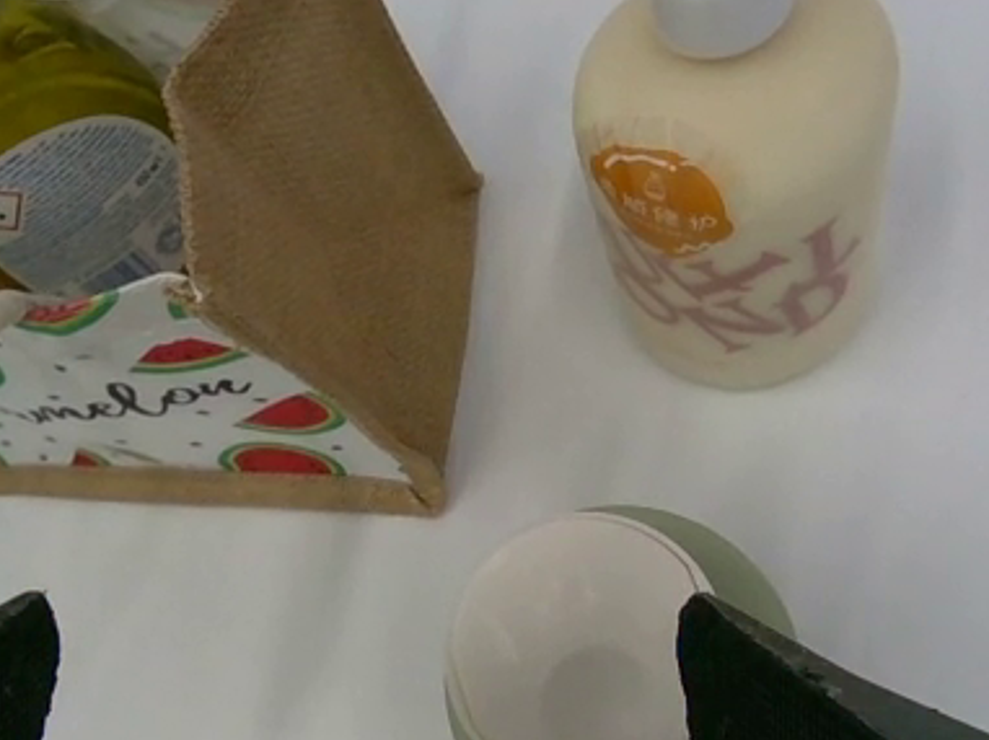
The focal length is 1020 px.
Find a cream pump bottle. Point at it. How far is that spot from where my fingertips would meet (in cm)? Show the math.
Where the fingertips would meet: at (362, 607), depth ≈ 14.9 cm
Cream pump bottle: at (736, 86), depth ≈ 22.2 cm
Forward = object depth − fingertip depth = 22.2 − 14.9 = 7.3 cm
Right of the fingertips ≈ 8.0 cm
Down from the fingertips ≈ -10.4 cm
Distance = √(forward² + right² + down²) = √(7.3² + 8.0² + (-10.4)²) = 15.0 cm
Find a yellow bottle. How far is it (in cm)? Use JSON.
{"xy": [16, 125], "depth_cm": 30.0}
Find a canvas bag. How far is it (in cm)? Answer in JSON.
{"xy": [311, 332], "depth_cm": 27.4}
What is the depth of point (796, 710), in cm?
10.7
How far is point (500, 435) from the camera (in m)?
0.354
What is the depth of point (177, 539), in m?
0.386
